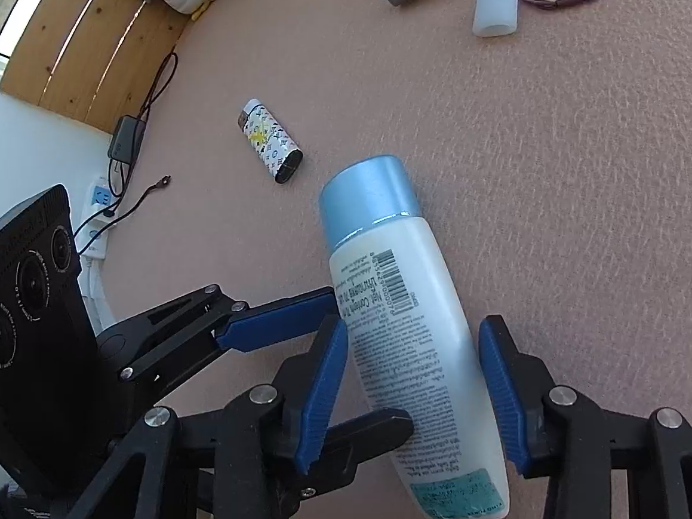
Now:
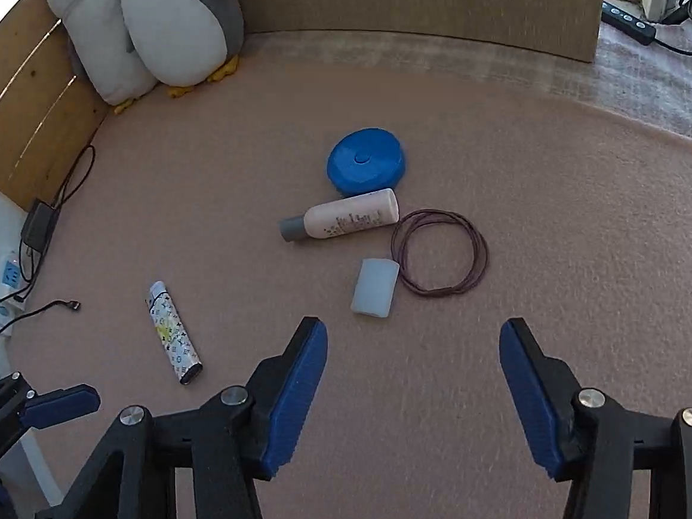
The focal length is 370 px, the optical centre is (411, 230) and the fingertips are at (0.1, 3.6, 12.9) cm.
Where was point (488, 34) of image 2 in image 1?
out of view
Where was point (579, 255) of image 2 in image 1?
out of view
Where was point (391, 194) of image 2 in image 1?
out of view
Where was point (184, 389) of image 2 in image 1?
[280, 188]
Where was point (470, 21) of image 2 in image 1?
out of view
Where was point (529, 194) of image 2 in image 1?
out of view
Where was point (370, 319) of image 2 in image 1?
[498, 40]
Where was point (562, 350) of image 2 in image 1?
out of view
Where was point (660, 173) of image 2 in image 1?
out of view
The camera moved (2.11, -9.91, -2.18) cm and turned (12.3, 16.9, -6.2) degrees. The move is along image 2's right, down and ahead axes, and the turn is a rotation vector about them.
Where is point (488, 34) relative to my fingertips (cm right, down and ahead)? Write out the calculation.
Same point in image 1: out of view, so can't triangulate
Estimated depth ~ 26.9 cm
Right of the camera ~ 6.4 cm
Down from the camera ~ -16.1 cm
Offset = (right, down, depth) - fingertips = (6.4, -16.1, 26.9) - (0.1, 3.6, 12.9) = (6.3, -19.7, 14.0) cm
Would the fingertips close on that exact spot? no
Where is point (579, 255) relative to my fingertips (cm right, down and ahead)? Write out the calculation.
Same point in image 1: out of view, so can't triangulate
Estimated depth ~ 18.5 cm
Right of the camera ~ 9.1 cm
Down from the camera ~ 1.4 cm
Offset = (right, down, depth) - fingertips = (9.1, 1.4, 18.5) - (0.1, 3.6, 12.9) = (9.0, -2.2, 5.6) cm
Would the fingertips close on that exact spot? no
